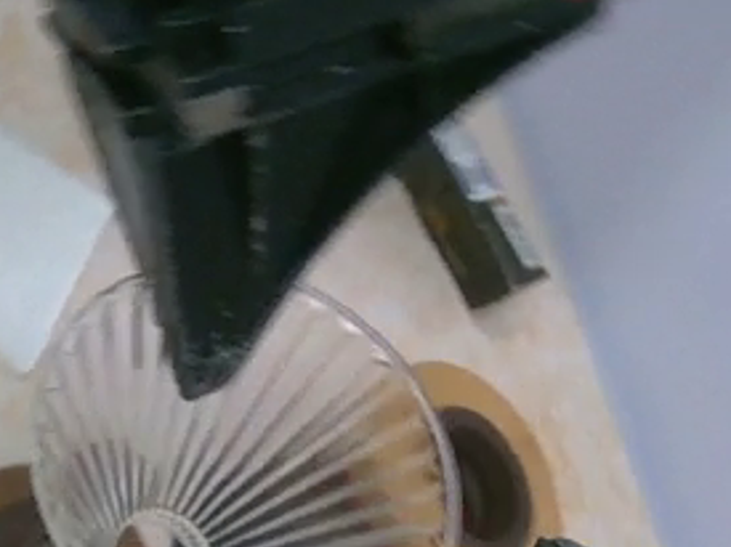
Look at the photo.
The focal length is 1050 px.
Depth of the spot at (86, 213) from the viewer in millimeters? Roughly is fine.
about 509 mm
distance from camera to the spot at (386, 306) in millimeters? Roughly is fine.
about 643 mm
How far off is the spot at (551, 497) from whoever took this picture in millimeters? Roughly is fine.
about 410 mm
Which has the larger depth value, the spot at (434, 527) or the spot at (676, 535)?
the spot at (676, 535)
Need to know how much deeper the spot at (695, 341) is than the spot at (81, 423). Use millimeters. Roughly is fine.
about 524 mm
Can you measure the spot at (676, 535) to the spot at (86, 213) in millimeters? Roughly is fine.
about 473 mm
